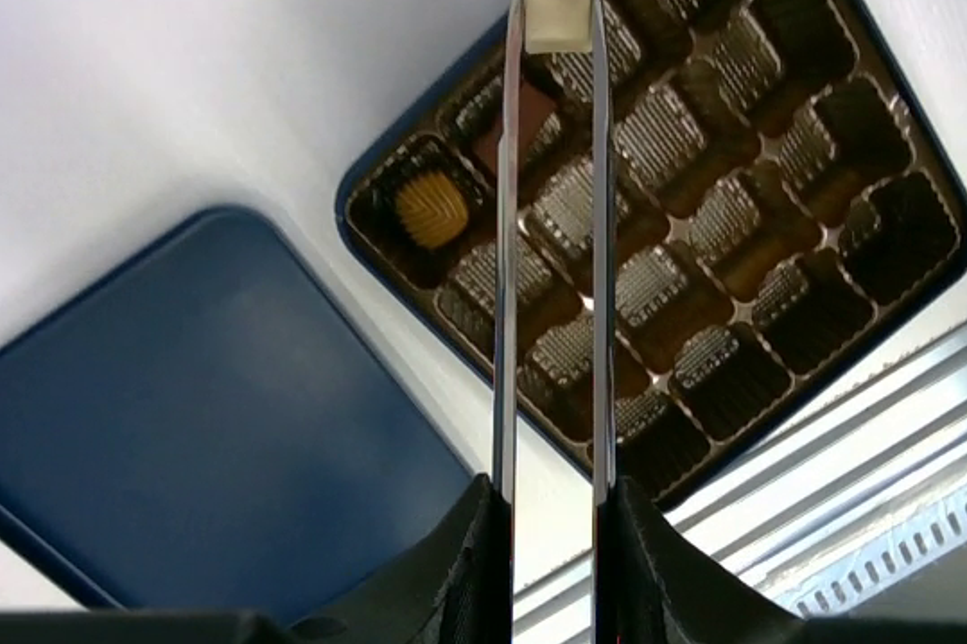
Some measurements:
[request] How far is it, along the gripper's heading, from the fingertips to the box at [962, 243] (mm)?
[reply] 142mm.
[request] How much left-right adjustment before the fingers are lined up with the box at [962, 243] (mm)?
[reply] Right by 159mm.
